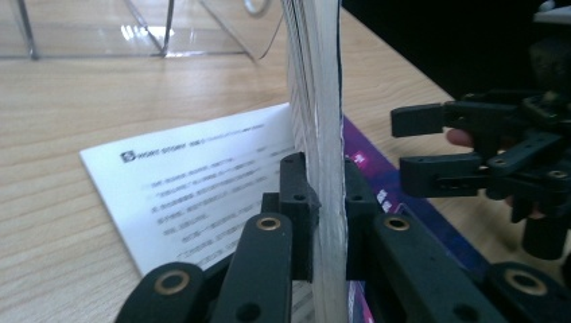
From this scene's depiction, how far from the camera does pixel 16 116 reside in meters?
0.15

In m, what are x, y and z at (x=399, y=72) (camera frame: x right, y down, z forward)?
(0.156, -0.124, 0.400)

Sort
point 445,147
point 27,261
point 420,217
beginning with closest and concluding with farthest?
point 27,261 → point 420,217 → point 445,147

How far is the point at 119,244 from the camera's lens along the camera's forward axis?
129 mm

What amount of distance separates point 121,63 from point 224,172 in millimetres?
113

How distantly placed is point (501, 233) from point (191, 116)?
0.875 ft

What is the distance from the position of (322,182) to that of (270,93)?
0.585 ft

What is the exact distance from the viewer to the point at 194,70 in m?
0.23

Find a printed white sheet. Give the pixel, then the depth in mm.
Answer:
(195, 182), 163 mm

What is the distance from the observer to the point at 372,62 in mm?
384

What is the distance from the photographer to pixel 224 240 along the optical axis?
149mm

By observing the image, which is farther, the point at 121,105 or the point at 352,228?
the point at 121,105

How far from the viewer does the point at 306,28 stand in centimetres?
8.1

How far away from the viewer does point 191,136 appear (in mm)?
183

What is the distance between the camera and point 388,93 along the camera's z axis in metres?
0.34

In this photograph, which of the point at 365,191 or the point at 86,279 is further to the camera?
the point at 86,279

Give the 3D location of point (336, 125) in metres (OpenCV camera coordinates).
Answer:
(0.014, -0.010, 0.082)

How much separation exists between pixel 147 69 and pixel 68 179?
10.4 centimetres
